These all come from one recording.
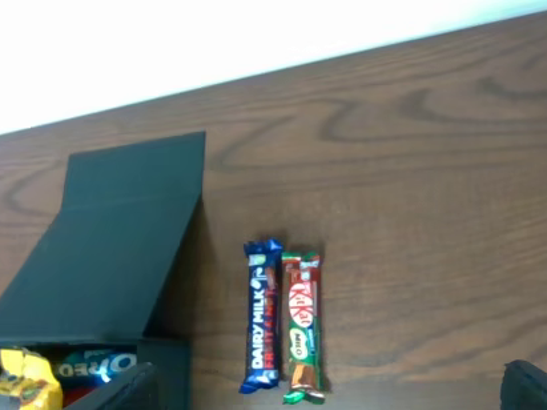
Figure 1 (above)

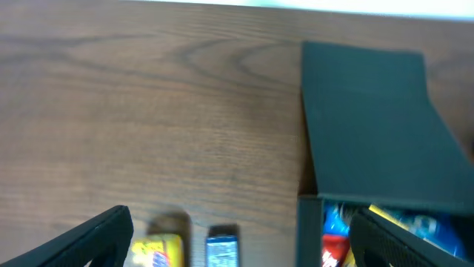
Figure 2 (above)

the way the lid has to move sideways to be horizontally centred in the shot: left.
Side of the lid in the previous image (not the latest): left.
